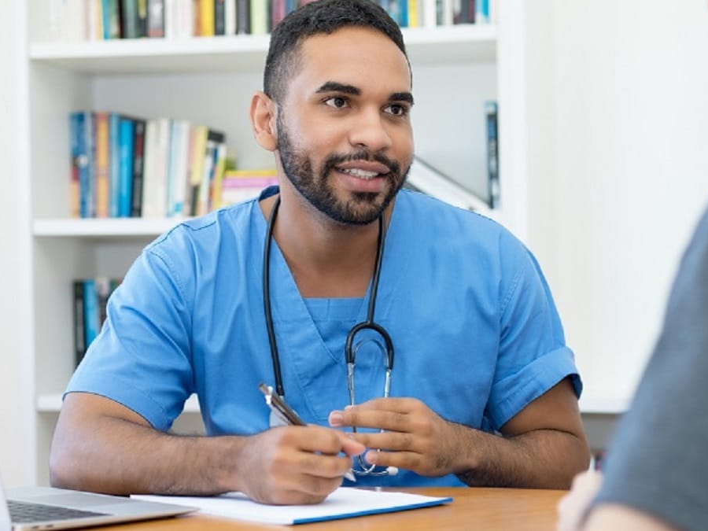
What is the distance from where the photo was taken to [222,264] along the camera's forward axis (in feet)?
5.87

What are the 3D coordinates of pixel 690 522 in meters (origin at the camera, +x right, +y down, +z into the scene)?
(0.17, 0.13, 0.61)

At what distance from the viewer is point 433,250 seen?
1826mm

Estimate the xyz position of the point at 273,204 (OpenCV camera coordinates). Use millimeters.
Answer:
(-125, -95, 1887)

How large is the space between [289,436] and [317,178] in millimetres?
572

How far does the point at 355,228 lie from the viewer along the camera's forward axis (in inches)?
71.8

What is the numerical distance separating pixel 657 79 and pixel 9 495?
1.78m

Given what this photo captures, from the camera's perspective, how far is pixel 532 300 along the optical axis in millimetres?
1792

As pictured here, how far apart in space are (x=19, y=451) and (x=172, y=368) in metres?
1.34

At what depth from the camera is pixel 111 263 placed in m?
3.00

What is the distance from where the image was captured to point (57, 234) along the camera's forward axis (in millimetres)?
2745

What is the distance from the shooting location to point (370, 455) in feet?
4.62

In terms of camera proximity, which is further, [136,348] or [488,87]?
[488,87]

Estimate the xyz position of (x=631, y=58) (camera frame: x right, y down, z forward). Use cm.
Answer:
(62, -46, 271)

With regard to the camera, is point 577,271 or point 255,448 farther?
point 577,271

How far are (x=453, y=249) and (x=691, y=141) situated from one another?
106cm

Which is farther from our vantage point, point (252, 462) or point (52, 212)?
point (52, 212)

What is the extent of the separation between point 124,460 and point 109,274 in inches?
60.7

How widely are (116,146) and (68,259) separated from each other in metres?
0.29

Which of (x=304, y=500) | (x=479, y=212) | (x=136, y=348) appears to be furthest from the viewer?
(x=479, y=212)

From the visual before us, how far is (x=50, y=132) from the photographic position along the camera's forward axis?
2792 millimetres

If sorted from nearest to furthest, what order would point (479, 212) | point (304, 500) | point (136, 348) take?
point (304, 500), point (136, 348), point (479, 212)

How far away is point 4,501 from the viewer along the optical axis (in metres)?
1.21
